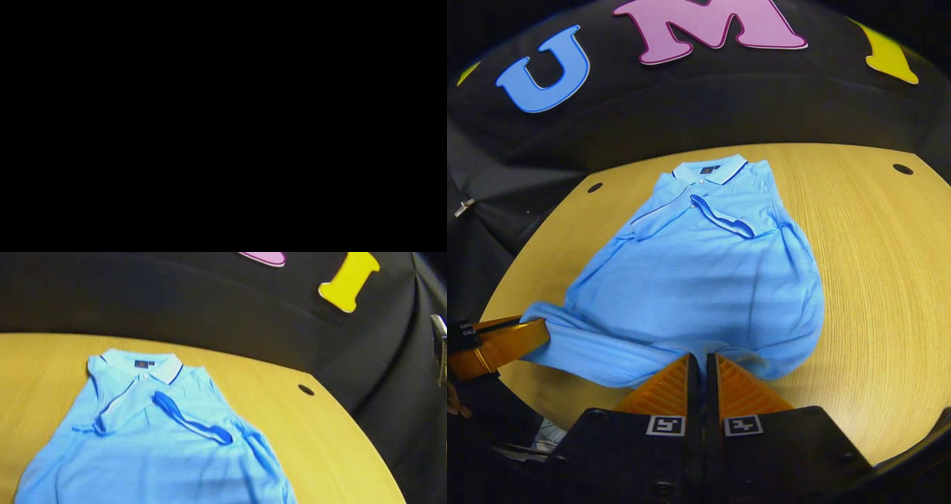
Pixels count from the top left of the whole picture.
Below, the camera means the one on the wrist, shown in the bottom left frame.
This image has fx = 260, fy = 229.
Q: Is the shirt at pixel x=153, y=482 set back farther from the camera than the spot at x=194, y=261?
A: no
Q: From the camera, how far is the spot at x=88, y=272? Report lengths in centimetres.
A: 44.0 cm
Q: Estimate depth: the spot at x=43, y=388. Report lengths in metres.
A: 0.329 m
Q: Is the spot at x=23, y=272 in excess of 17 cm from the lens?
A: yes
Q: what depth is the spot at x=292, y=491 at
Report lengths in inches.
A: 12.8 in
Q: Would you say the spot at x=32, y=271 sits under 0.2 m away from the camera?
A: no
